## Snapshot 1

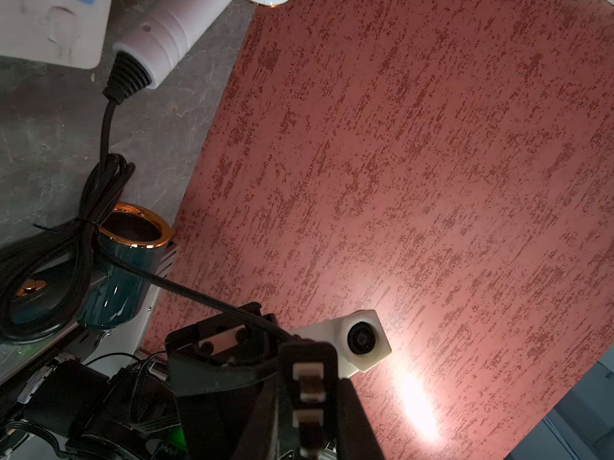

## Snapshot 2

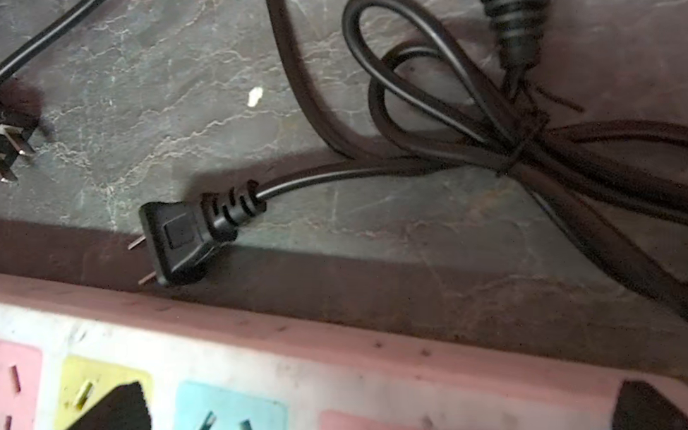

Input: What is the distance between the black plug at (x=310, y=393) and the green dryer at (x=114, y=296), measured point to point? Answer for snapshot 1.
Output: around 28.5 cm
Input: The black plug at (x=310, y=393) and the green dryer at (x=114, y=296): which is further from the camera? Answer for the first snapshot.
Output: the green dryer
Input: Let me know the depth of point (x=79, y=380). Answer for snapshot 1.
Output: around 31.9 cm
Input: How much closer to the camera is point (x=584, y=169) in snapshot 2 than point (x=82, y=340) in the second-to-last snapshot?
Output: 26.4 cm
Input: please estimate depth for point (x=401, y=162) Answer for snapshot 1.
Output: around 55.5 cm
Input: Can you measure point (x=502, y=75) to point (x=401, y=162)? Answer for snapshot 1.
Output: around 21.4 cm
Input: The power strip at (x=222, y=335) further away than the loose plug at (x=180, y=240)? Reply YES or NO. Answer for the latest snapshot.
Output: NO
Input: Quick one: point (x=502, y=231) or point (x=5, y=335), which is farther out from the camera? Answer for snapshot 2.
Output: point (x=5, y=335)
